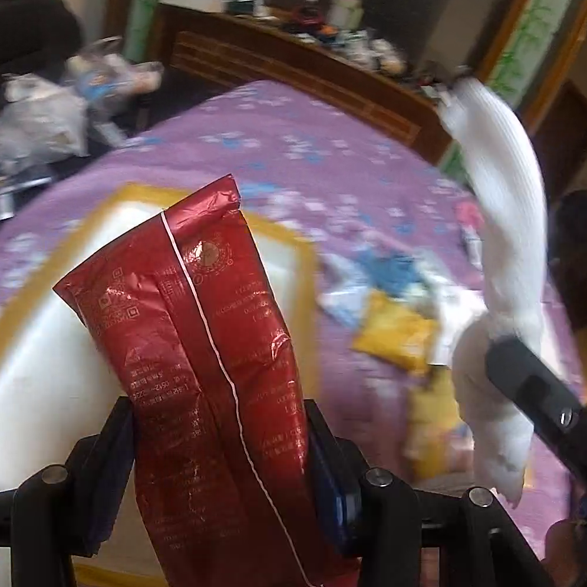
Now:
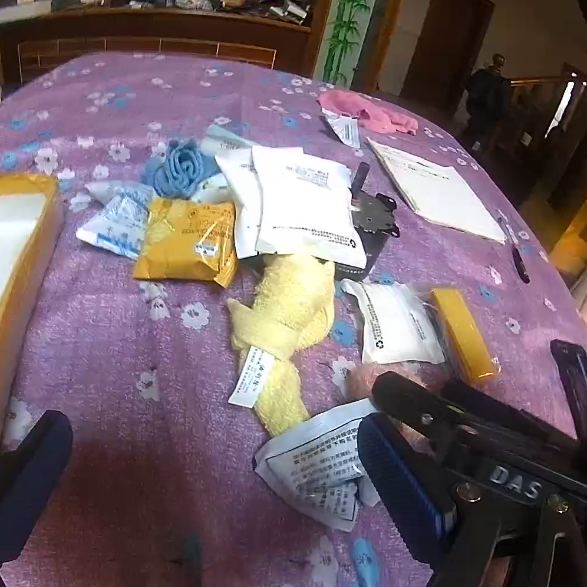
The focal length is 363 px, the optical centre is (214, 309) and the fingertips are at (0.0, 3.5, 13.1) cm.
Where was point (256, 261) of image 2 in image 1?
[435, 367]
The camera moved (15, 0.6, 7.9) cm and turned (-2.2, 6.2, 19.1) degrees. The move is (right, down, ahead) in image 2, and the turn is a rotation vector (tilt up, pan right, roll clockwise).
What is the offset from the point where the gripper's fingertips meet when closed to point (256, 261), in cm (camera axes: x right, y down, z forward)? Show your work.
Match in image 1: (435, 367)
Lens distortion: too large to triangulate
Estimated depth ≈ 24.5 cm
Right of the camera = (x - centre x) · depth / focal length = (256 - 214) · 24.5 / 363 = 2.8 cm
Down from the camera = (y - centre y) · depth / focal length = (261 - 309) · 24.5 / 363 = -3.2 cm
From the fingertips = (right, down, depth) - fingertips = (2.8, -3.2, 24.5) - (0.0, 3.5, 13.1) = (2.8, -6.7, 11.4) cm
Between the fingers? no
